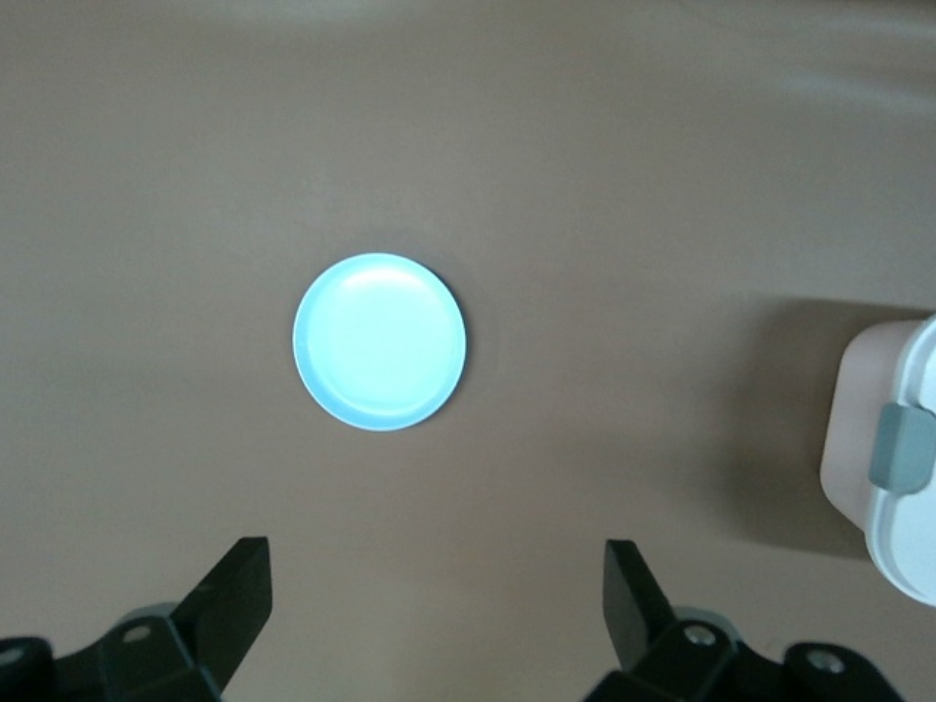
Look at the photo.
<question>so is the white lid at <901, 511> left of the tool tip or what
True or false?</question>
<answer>False</answer>
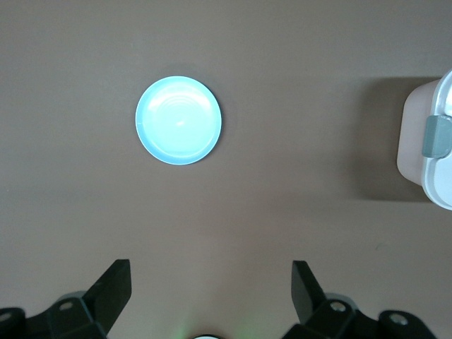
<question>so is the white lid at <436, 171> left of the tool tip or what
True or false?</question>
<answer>False</answer>
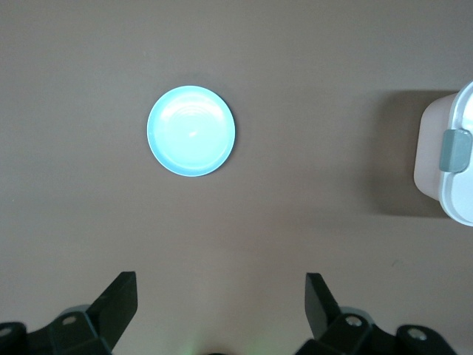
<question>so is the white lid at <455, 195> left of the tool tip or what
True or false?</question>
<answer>False</answer>
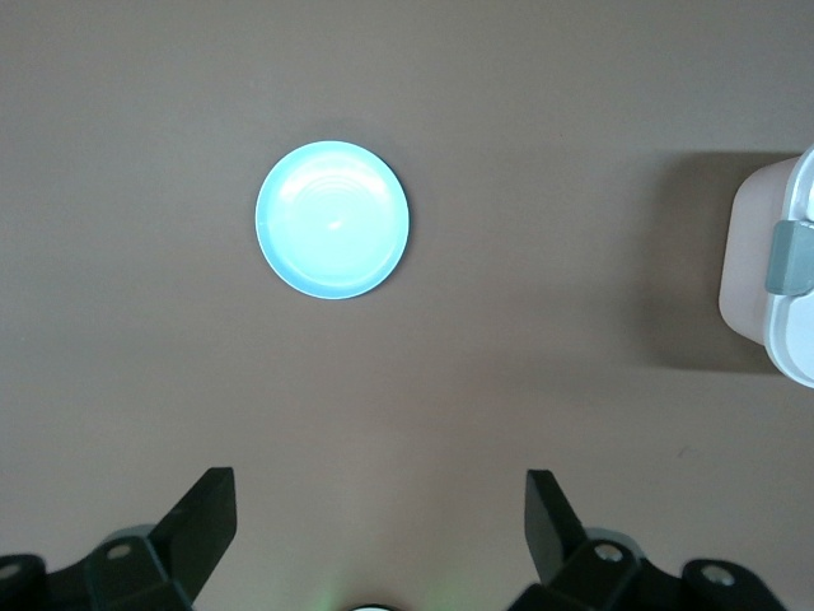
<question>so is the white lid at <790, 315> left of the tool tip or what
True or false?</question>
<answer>False</answer>
